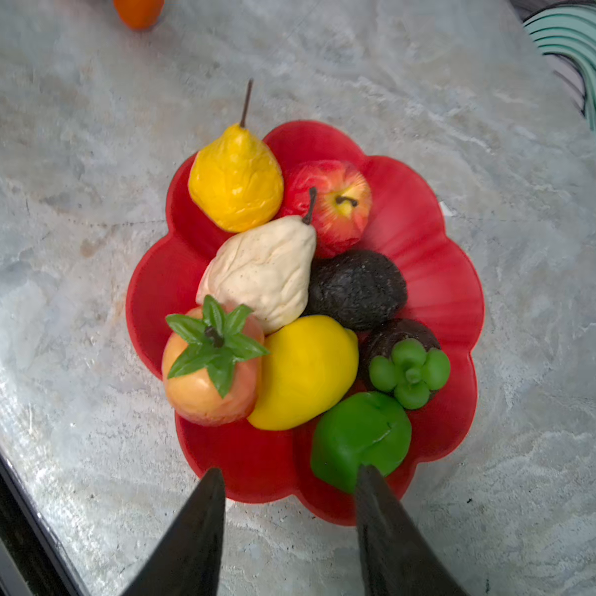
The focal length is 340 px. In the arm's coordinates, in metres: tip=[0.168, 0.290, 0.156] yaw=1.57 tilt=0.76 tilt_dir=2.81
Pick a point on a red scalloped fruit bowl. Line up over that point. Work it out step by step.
Red scalloped fruit bowl: at (261, 460)
Going straight down, the gripper lands at: (228, 429)
Offset right in the picture ≈ 0.020 m
Offset up in the picture ≈ -0.017 m
Picture right, in the arm's axes = (cos(yaw), sin(yaw)) = (cos(1.57), sin(1.57)) = (0.001, 1.000)
Picture up, in the arm's axes = (-sin(yaw), cos(yaw)) = (-1.000, 0.001)
Move = offset right · picture right + offset up · picture up = 0.020 · (0.001, 1.000) + (-0.017) · (-1.000, 0.001) = (0.017, 0.020) m
New position = tip + move = (0.168, 0.290) + (0.017, 0.020) = (0.185, 0.310) m
Length of the move = √(0.017² + 0.020²) = 0.026 m
Lined up to begin with (within 0.02 m)? 0.026 ≥ 0.02, so no
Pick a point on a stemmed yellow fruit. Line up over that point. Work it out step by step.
Stemmed yellow fruit: at (234, 185)
Going straight down, the gripper lands at: (228, 429)
Offset right in the picture ≈ -0.008 m
Offset up in the picture ≈ 0.128 m
Picture right, in the arm's axes = (cos(yaw), sin(yaw)) = (cos(1.57), sin(1.57)) = (0.001, 1.000)
Picture up, in the arm's axes = (-sin(yaw), cos(yaw)) = (-1.000, 0.001)
Move = offset right · picture right + offset up · picture up = -0.008 · (0.001, 1.000) + 0.128 · (-1.000, 0.001) = (-0.128, -0.008) m
New position = tip + move = (0.168, 0.290) + (-0.128, -0.008) = (0.040, 0.282) m
Length of the move = √((-0.128)² + (-0.008)²) = 0.128 m
Lined up to begin with (within 0.02 m)? 0.128 ≥ 0.02, so no
